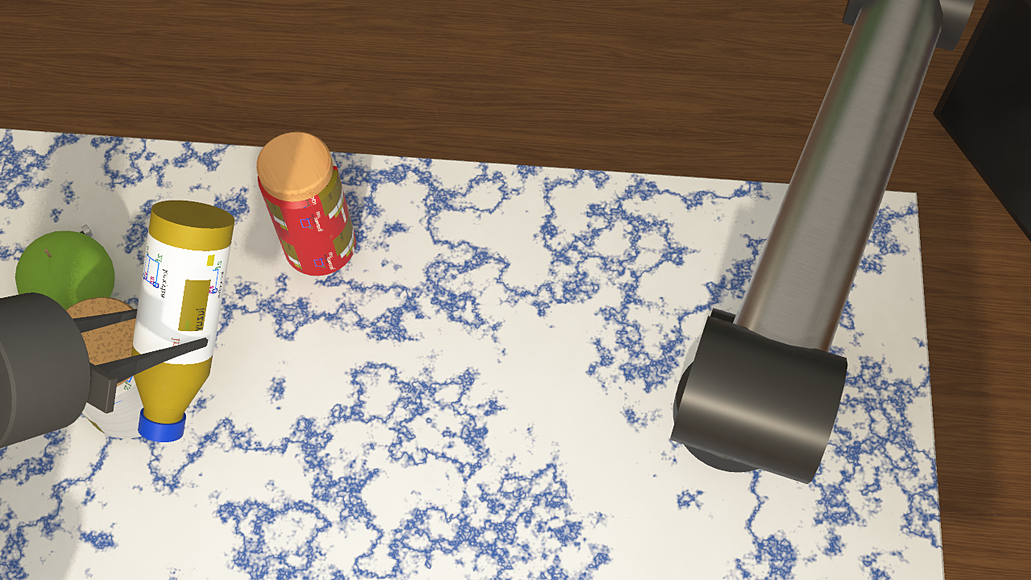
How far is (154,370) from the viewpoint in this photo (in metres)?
0.766

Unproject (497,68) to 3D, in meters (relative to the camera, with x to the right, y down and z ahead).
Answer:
(-0.030, -0.363, 1.954)

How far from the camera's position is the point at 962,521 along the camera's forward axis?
159.5 centimetres

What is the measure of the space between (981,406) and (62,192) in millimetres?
1236

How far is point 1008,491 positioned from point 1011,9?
2.211ft

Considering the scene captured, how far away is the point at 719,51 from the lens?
1963mm

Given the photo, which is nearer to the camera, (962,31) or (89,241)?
(962,31)

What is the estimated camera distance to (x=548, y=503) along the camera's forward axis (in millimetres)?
961

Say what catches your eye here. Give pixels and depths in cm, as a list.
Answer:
- bottle [179,308]: 75.2 cm

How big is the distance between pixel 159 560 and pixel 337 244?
294 mm

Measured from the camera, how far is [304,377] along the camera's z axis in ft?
3.331

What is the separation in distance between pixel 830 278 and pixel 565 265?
0.378 meters

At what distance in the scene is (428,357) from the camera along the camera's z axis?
1022mm

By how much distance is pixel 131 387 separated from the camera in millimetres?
918

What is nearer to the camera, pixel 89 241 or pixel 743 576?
pixel 743 576

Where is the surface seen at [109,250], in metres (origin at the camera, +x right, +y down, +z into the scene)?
(-0.365, -0.035, 1.075)

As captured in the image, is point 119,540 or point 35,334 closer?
point 35,334

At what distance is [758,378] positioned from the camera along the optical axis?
66.1 centimetres
